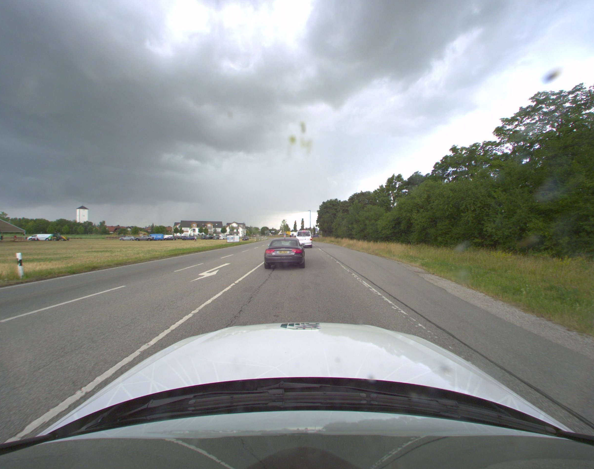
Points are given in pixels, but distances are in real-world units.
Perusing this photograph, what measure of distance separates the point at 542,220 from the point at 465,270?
7536 mm

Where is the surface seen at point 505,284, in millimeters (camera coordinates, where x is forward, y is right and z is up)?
(7236, 6305, -1502)

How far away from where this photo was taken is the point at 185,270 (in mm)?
10771

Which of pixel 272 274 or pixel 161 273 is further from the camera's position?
pixel 161 273

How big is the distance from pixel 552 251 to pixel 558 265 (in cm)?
413

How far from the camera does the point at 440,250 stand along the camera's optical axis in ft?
61.9

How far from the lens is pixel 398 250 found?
17888mm

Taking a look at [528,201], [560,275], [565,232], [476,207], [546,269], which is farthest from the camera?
[476,207]

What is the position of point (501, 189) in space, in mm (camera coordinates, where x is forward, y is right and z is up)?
(14560, 12463, 2722)

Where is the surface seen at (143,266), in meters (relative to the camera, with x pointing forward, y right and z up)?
(12.70, -8.22, -1.69)

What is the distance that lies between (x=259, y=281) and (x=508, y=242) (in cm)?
1503

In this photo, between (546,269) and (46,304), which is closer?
(46,304)

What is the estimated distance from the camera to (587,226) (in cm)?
1153

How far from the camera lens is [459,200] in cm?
1716

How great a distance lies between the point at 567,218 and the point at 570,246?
1434 millimetres

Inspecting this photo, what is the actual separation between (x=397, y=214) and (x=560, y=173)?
14015 millimetres

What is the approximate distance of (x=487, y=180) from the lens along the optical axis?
58.7 feet

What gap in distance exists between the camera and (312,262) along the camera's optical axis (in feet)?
41.5

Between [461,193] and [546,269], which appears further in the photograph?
[461,193]

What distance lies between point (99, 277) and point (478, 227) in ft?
71.0

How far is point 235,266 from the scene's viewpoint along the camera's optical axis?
11702 mm

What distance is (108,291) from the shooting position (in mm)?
6882

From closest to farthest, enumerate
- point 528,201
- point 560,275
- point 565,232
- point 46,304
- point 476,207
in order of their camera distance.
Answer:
1. point 46,304
2. point 560,275
3. point 565,232
4. point 528,201
5. point 476,207
